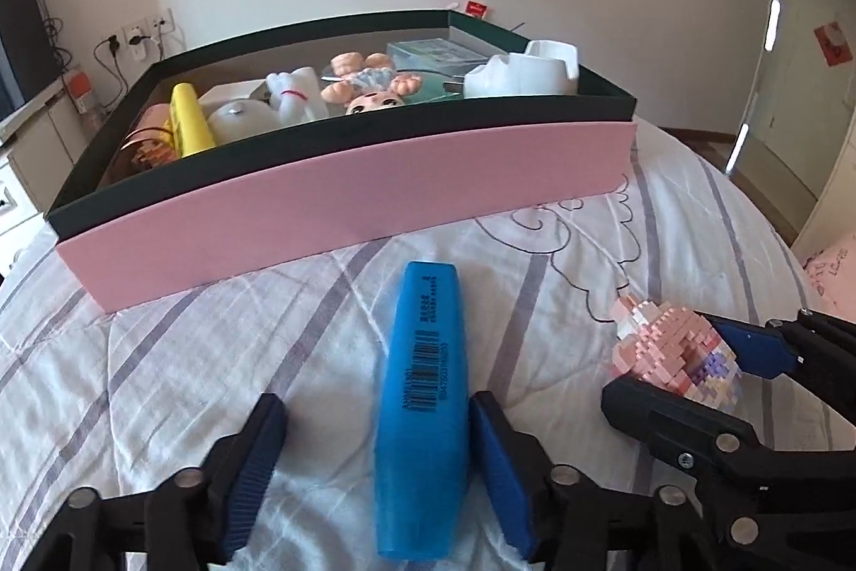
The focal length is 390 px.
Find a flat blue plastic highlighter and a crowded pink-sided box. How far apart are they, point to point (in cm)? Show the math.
Flat blue plastic highlighter: pixel (423, 413), depth ≈ 10.3 cm
Crowded pink-sided box: pixel (357, 196), depth ≈ 14.8 cm
Gap across the image ≈ 7.5 cm
Depth gap = 14.8 − 10.3 = 4.5 cm
Straight-line distance = √(gap across the image² + depth gap²) = √(7.5² + 4.5²) = 8.7 cm
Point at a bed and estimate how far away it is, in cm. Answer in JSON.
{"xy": [130, 379], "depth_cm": 12.8}
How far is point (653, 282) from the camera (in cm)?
14.1
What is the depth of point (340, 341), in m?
0.14
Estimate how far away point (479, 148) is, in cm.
14.5
